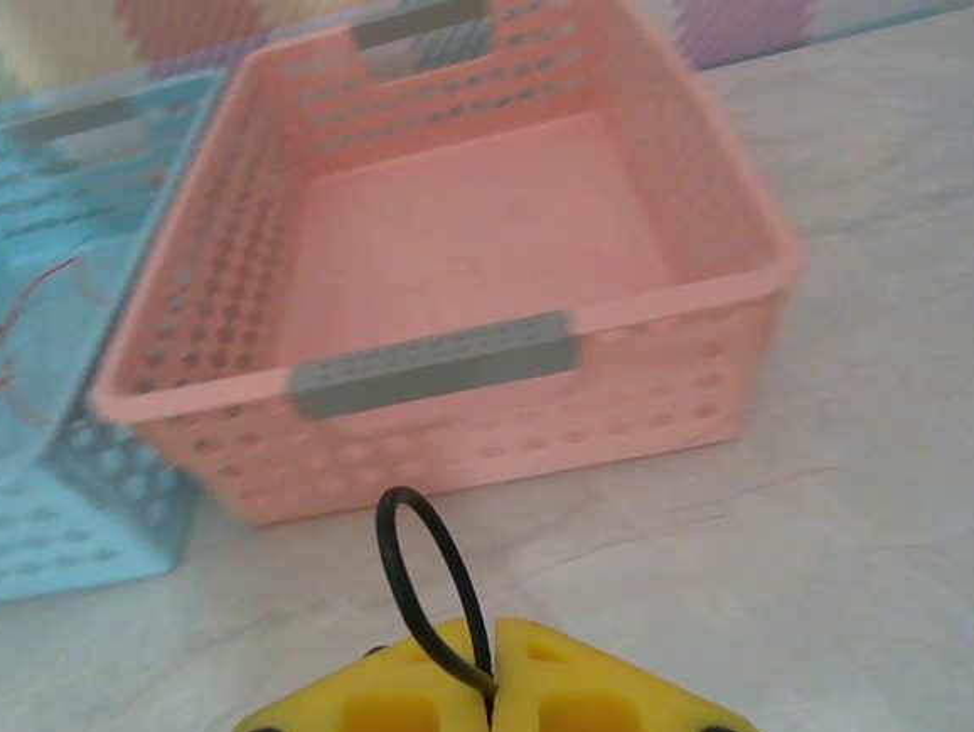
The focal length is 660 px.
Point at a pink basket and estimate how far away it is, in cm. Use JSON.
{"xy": [504, 265], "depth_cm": 33.0}
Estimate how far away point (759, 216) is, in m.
0.192
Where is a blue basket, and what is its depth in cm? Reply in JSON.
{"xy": [61, 501], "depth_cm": 20.4}
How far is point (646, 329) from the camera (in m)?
0.177
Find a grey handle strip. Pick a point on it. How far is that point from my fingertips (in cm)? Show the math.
Where the fingertips would meet: at (489, 657), depth ≈ 9.3 cm
Grey handle strip: at (529, 346), depth ≈ 17.6 cm
Ahead = object depth - fingertip depth = 17.6 - 9.3 = 8.3 cm
Right of the fingertips ≈ 1.2 cm
Down from the fingertips ≈ -5.1 cm
Total distance = √(ahead² + right² + down²) = √(8.3² + 1.2² + (-5.1)²) = 9.8 cm
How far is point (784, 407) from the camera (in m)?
0.244
